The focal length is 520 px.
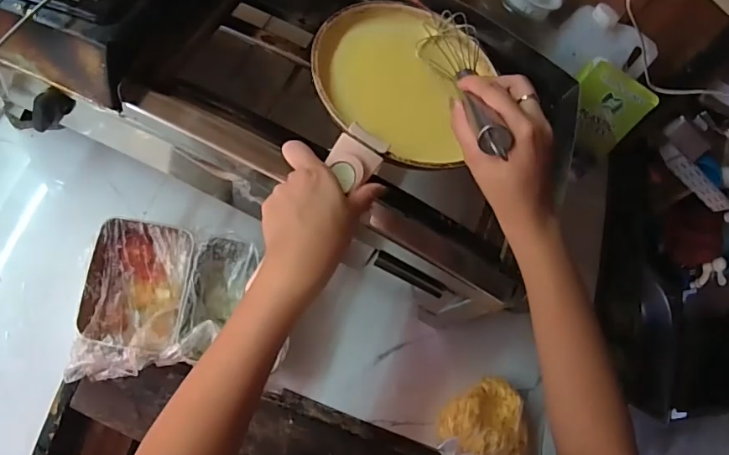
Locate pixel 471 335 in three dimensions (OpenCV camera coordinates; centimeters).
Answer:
(13.0, 12.6, 60.6)

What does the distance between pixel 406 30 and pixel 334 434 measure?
0.456 m

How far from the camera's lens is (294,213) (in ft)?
1.251

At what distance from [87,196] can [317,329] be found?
0.314m

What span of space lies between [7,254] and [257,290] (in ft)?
1.220

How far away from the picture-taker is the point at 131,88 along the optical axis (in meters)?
0.429

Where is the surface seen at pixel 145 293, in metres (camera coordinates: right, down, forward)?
(-0.225, 0.064, 0.497)

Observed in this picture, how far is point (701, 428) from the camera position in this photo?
106.2cm

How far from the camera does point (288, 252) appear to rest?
1.200 ft

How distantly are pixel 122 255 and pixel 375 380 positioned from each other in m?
0.310

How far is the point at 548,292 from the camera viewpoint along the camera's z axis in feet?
1.231

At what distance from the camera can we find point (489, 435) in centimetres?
53.1

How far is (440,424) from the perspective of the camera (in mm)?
552

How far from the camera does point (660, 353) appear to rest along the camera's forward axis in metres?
1.294

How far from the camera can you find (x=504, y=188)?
1.231ft

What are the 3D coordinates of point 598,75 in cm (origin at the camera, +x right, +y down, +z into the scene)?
(31.6, -21.3, 63.0)
